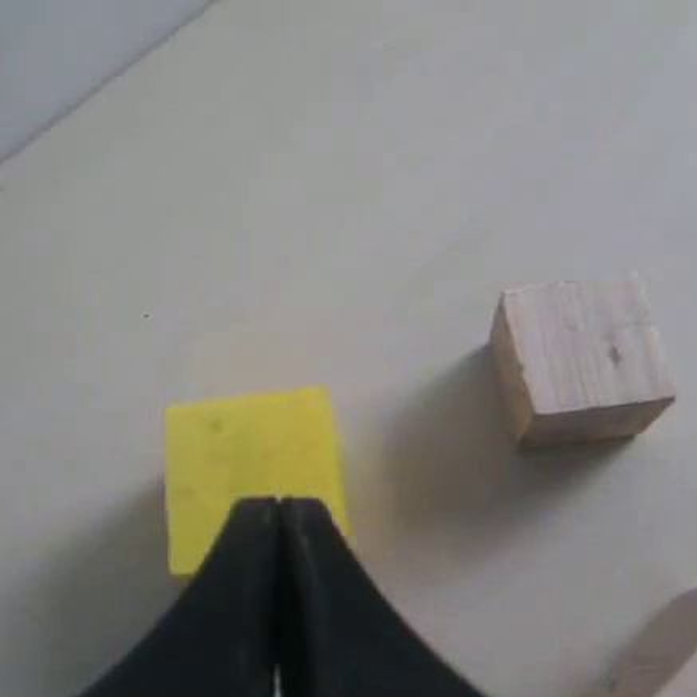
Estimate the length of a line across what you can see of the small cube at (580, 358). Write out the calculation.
Real size ≈ 6.4 cm
Opposite edges: (571, 281), (591, 441)
Size in the image = √((591 - 571)² + (441 - 281)²) = 161 px
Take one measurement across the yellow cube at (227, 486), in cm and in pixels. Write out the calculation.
Real size ≈ 6.1 cm
Opposite edges: (165, 494), (341, 472)
Size in the image = √((341 - 165)² + (494 - 472)²) = 177 px
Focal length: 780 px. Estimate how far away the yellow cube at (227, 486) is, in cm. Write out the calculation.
Depth = focal length × real size / size in the image = 780 × 6.1 / 177 = 26.9 cm
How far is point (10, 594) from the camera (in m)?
0.325
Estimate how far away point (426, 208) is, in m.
0.366
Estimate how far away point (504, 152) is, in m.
0.372
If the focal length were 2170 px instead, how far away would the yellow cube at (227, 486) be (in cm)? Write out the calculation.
Depth = focal length × real size / size in the image = 2170 × 6.1 / 177 = 74.8 cm
